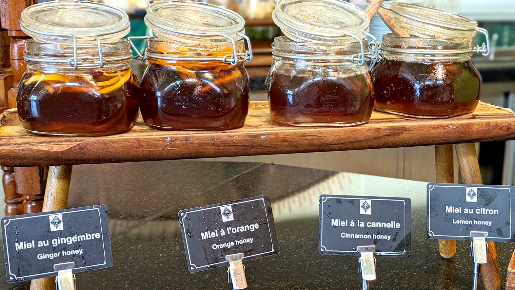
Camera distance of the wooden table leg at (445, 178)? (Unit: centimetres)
The camera is separated from the wooden table leg at (445, 178) by 84.4 centimetres.
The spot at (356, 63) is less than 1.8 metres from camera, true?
yes
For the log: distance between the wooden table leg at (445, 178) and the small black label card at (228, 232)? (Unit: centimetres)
Between the wooden table leg at (445, 178) and the small black label card at (228, 232), the distance is 26.8 centimetres.
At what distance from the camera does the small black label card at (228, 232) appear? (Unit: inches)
From the viewpoint of this photo, the small black label card at (228, 232) is 27.6 inches away.
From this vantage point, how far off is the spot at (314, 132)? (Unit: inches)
The camera is separated from the spot at (314, 132) by 27.1 inches.
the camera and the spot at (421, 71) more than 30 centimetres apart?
yes
